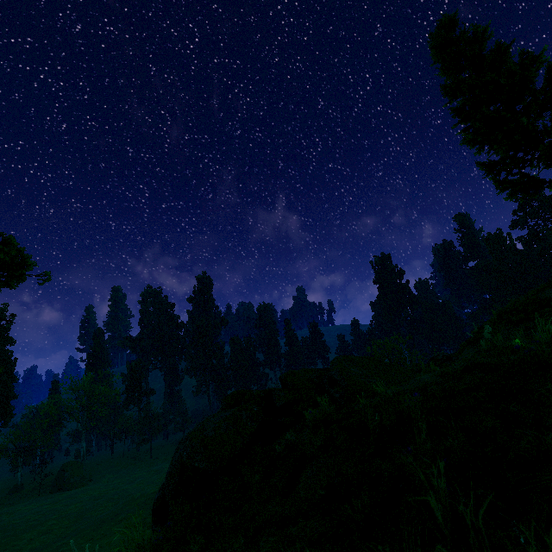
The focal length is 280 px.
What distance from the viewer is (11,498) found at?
188 ft

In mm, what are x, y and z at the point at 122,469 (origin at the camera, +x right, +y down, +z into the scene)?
(-36852, 46610, 66438)

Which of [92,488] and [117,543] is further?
[92,488]

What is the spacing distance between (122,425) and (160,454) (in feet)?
42.4

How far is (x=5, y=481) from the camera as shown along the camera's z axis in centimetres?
7088

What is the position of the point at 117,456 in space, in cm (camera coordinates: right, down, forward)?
(-4161, 4751, 7256)

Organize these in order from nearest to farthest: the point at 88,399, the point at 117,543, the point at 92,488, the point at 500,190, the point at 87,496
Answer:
the point at 500,190 < the point at 117,543 < the point at 87,496 < the point at 92,488 < the point at 88,399

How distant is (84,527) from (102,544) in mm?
9074

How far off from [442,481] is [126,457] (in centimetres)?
9341

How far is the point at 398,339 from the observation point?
152ft

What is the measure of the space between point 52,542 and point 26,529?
35.1 feet

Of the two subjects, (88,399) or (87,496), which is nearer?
(87,496)

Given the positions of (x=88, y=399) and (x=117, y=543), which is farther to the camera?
(x=88, y=399)

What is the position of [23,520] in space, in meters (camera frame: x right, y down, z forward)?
(-38.62, 37.43, 42.25)

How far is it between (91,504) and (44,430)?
5019 cm

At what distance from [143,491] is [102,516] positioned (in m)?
5.67

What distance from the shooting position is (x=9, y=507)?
53.5 m

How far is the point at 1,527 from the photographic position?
40719 mm

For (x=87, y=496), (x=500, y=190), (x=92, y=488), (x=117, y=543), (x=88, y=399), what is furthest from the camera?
(x=88, y=399)

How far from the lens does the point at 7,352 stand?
67.0 m

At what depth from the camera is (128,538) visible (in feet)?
8.82

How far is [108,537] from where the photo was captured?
1190 inches

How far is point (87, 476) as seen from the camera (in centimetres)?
6188
